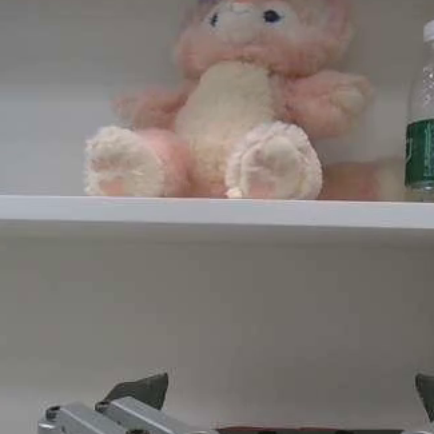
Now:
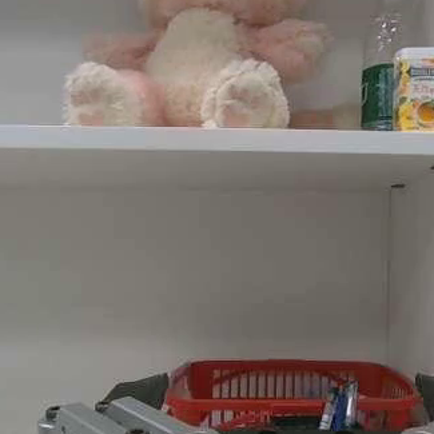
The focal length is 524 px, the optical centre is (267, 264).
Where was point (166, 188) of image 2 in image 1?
[198, 244]
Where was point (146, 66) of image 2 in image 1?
[175, 122]
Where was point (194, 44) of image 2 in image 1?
[224, 100]
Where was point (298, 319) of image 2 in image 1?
[336, 386]
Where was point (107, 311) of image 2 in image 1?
[135, 370]
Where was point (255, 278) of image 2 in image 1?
[290, 340]
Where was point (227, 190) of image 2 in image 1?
[262, 246]
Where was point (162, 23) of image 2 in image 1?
[195, 75]
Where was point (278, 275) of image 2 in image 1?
[315, 338]
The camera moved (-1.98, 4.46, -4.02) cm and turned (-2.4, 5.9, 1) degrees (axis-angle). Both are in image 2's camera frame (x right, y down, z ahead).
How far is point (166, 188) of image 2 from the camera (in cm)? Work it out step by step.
In image 1: (198, 244)
Lens distortion: small
With the camera's turn undone = (198, 244) rotated by (2.4, -5.9, -1) degrees = (141, 223)
Disparity in y = 223 − 188 = 35 px
Pixels from centre = 223 − 264 = -41 px
Depth = (focal length × move down − pixels from centre × move ahead) ÷ disparity = (524 × 4.46 − (-41) × (-4.02)) ÷ 35 = (2337.04 − 164.82) ÷ 35 = 2172.22 ÷ 35 = 62.1 cm
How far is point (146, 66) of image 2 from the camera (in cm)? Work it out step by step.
In image 1: (175, 122)
Lens distortion: small
With the camera's turn undone = (175, 122) rotated by (2.4, -5.9, -1) degrees = (114, 97)
Disparity in x = 114 − 146 = -32 px
Pixels from centre = 114 − 267 = -153 px
Depth = (focal length × move right − pixels from centre × move ahead) ÷ disparity = (524 × (-1.98) − (-153) × (-4.02)) ÷ (-32) = (-1037.52 − 615.06) ÷ (-32) = -1652.58 ÷ (-32) = 51.6 cm
